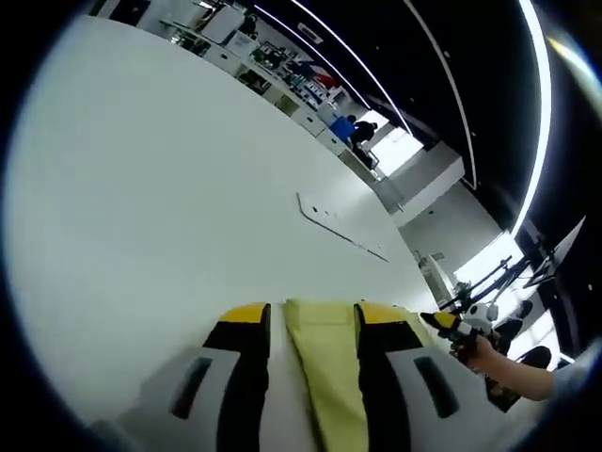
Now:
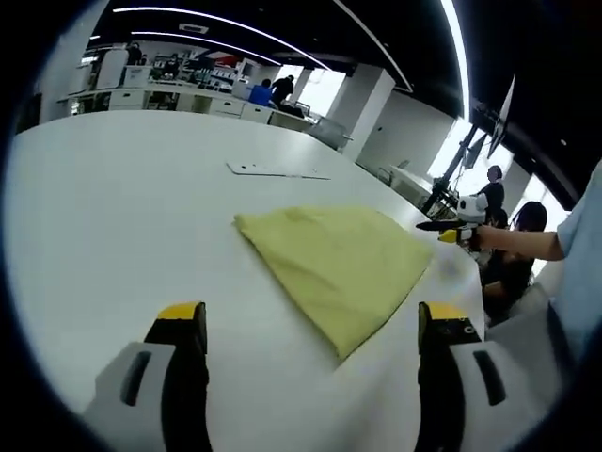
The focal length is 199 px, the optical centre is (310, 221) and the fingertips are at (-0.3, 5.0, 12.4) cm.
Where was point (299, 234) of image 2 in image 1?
[348, 350]
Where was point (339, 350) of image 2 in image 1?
out of view
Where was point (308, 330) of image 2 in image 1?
out of view
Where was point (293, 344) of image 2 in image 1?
out of view
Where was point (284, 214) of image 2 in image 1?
[341, 311]
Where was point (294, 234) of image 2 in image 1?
[345, 347]
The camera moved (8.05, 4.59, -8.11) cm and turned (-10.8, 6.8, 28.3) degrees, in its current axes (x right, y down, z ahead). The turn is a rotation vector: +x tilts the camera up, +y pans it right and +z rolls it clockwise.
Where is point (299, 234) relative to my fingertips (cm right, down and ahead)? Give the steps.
In image 1: (348, 350)
Lens distortion: too large to triangulate
Estimated depth ≈ 26.9 cm
Right of the camera ≈ -1.4 cm
Down from the camera ≈ 1.6 cm
Offset = (right, down, depth) − fingertips = (-1.4, 1.6, 26.9) − (-0.3, 5.0, 12.4) = (-1.1, -3.4, 14.5) cm
Would closing now pinch that exact spot? no
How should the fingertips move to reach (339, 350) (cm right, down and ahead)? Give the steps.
In image 1: out of view, so can't triangulate
Estimated depth ≈ 15.2 cm
Right of the camera ≈ 2.7 cm
Down from the camera ≈ 11.7 cm
Offset = (right, down, depth) − fingertips = (2.7, 11.7, 15.2) − (-0.3, 5.0, 12.4) = (3.0, 6.7, 2.8) cm
Would closing now pinch that exact spot? no
